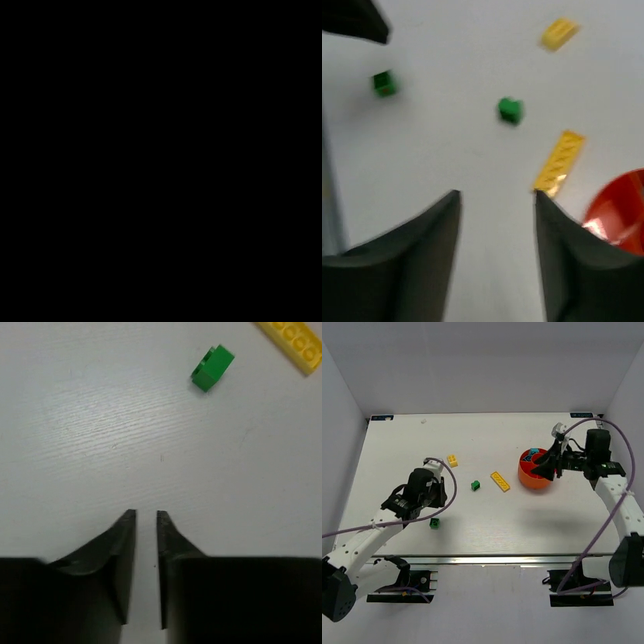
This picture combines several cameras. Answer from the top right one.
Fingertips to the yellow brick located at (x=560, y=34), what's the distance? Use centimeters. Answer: 40.0cm
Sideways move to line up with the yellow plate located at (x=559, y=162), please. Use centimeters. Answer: right: 6.8cm
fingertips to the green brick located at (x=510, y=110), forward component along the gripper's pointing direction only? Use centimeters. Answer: 23.6cm
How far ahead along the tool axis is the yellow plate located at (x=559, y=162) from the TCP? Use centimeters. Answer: 17.1cm
